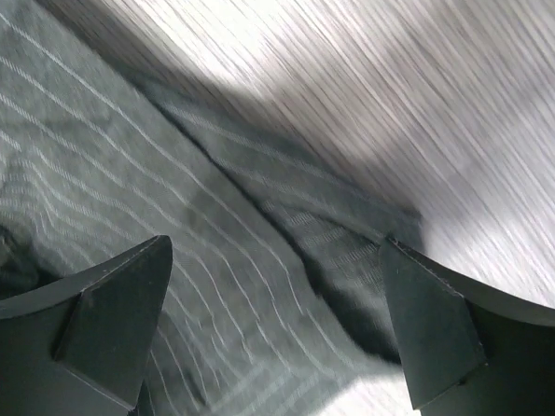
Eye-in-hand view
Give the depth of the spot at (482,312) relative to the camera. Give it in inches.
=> approximately 3.0 inches
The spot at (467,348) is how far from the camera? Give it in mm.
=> approximately 80 millimeters
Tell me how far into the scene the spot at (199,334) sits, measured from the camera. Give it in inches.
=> approximately 7.5 inches
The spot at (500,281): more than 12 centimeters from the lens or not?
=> yes
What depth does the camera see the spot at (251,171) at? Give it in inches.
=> approximately 6.0 inches
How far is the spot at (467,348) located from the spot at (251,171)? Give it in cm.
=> approximately 10.0 centimeters
